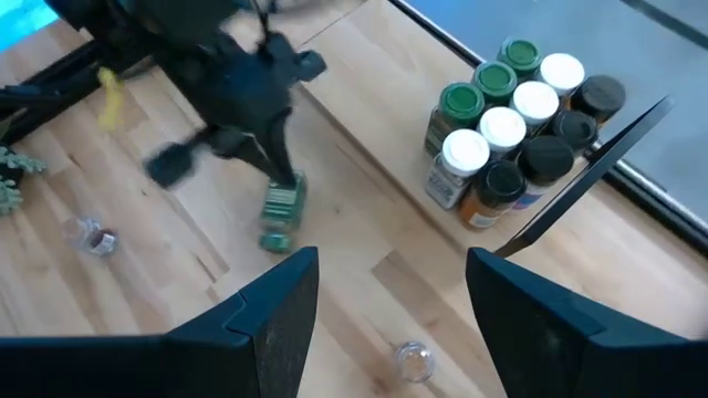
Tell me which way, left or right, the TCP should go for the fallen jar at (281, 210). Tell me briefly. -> Should be left.
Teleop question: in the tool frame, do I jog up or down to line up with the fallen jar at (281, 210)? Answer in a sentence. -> The gripper should go down.
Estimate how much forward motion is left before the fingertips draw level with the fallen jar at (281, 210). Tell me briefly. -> 324 millimeters ahead.
